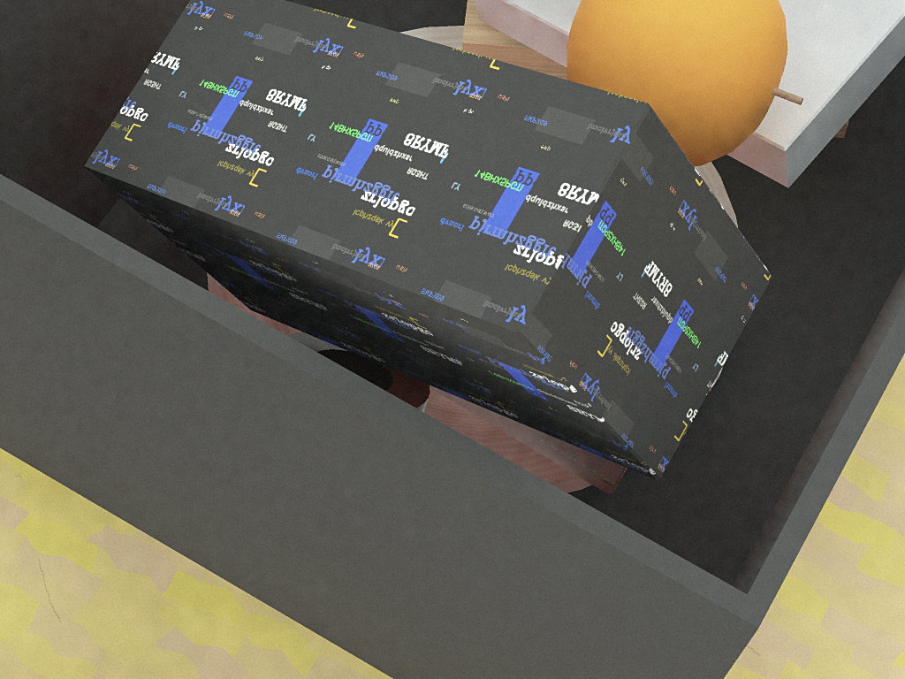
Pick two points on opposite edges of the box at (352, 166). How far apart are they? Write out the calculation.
Actual size ≈ 19.8 cm
Endpoints: (140, 77), (743, 329)
Size in the image = √((743 − 140)² + (329 − 77)²) = 654 px
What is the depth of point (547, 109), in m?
0.558
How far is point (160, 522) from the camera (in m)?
0.762
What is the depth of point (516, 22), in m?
0.788
